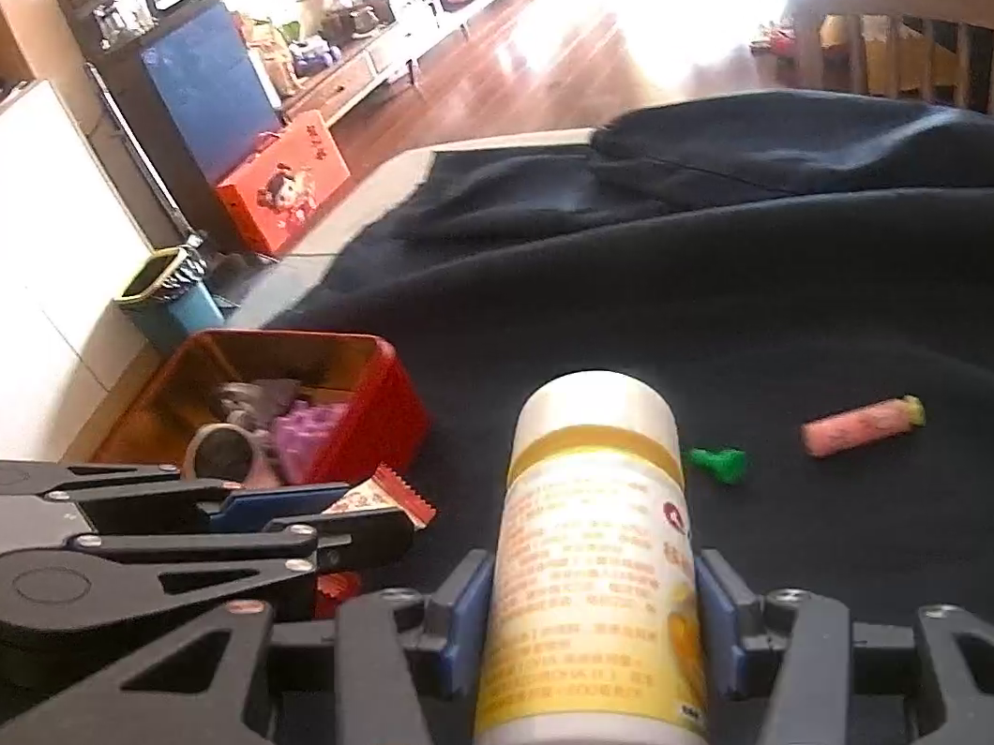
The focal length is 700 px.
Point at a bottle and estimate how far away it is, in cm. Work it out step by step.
Position in the image: (587, 560)
Opposite edges: (494, 566), (694, 566)
Span in the image = 694 - 494 = 200 px
Physical span ~ 3.6 cm
Depth = focal length * physical span / span in the image = 700 * 3.6 / 200 = 12.6 cm
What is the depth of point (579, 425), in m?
0.14
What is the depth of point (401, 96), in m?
2.97
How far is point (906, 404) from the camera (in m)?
0.32
